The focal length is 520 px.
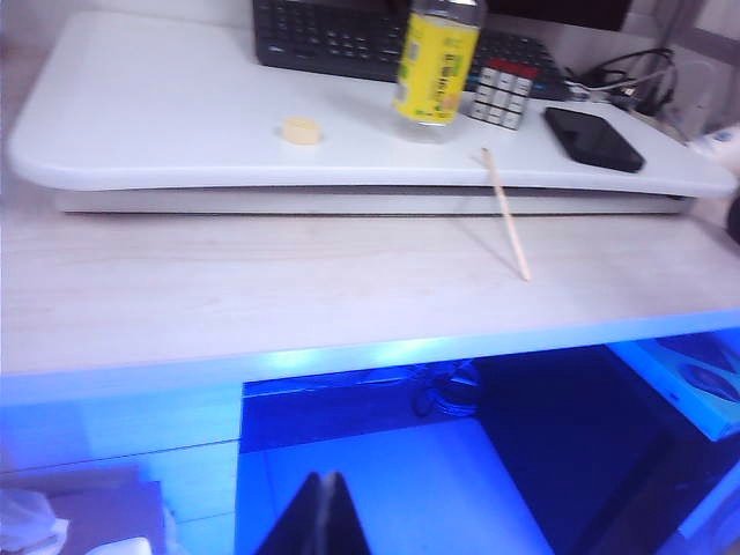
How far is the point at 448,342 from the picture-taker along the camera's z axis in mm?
387

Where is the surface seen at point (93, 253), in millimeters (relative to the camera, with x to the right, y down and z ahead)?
(-207, -18, 380)

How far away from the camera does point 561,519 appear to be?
1.072 m

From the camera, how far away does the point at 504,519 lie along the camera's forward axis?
3.903ft

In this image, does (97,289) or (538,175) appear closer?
(97,289)

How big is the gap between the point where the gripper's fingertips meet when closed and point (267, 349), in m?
0.252

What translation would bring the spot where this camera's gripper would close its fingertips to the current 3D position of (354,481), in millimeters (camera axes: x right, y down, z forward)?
(-49, 427, 1111)

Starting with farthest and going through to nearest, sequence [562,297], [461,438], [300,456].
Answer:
[461,438] > [300,456] > [562,297]

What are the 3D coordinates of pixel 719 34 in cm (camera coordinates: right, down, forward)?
(60.0, -43.3, 92.5)

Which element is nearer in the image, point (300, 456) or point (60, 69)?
point (60, 69)

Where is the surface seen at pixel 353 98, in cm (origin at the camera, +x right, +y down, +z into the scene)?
(-3.1, -20.7, 60.4)

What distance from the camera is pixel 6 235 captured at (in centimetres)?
37.8

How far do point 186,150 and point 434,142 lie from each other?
0.242 metres

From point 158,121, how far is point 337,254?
18.9 cm

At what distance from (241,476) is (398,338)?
930 millimetres

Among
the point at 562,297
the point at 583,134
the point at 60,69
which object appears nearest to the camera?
the point at 562,297

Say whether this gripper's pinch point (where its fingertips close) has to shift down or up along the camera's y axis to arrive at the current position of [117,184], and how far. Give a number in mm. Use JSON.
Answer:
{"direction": "up", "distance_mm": 105}

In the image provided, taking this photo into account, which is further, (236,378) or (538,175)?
(538,175)

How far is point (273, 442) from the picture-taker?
1236 millimetres

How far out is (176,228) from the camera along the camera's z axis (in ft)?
1.399

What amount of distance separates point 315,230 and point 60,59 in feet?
1.050

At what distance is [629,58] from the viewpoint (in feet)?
3.347

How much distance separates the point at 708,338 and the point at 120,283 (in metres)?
0.959

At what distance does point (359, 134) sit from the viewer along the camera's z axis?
1.686 ft

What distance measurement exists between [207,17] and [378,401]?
97.0 cm

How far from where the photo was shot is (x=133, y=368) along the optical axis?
1.013ft

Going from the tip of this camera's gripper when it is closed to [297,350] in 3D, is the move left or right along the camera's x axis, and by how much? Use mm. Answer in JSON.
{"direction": "left", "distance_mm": 45}
